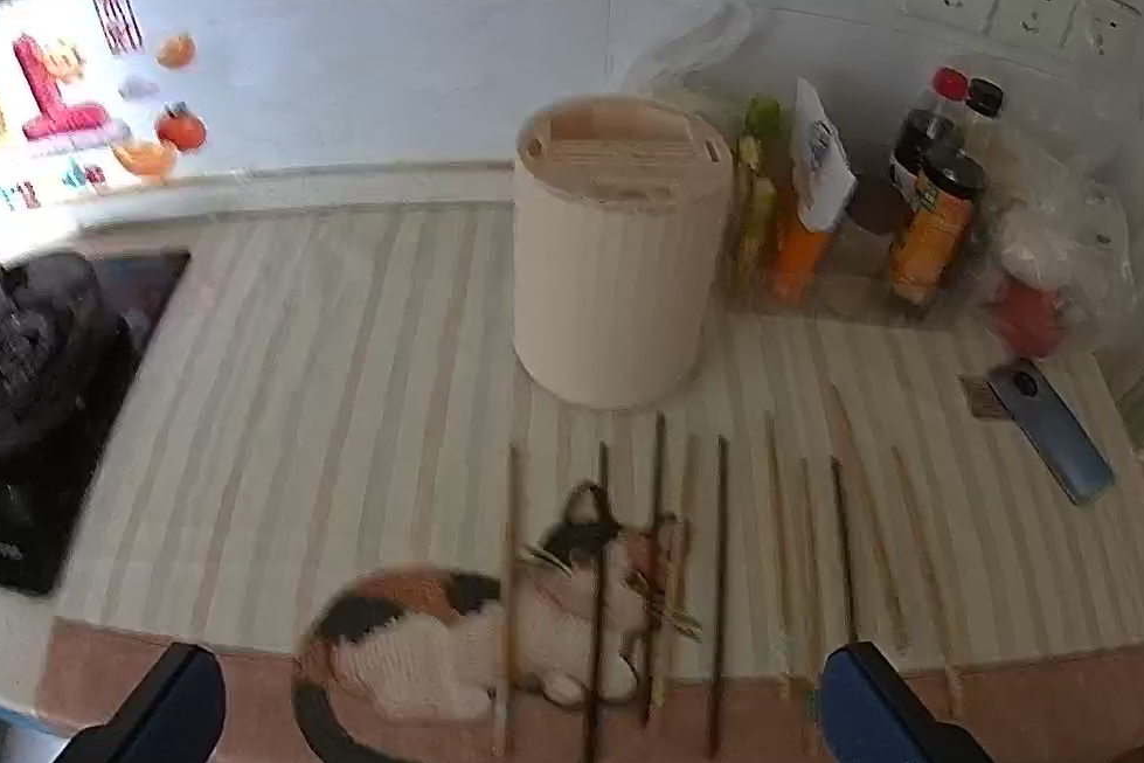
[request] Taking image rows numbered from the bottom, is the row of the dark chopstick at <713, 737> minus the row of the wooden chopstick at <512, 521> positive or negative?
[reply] Negative
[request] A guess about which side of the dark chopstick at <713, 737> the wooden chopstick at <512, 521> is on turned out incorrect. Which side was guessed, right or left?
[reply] Right
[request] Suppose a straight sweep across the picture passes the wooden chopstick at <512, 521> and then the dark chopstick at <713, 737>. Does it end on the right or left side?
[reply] Right
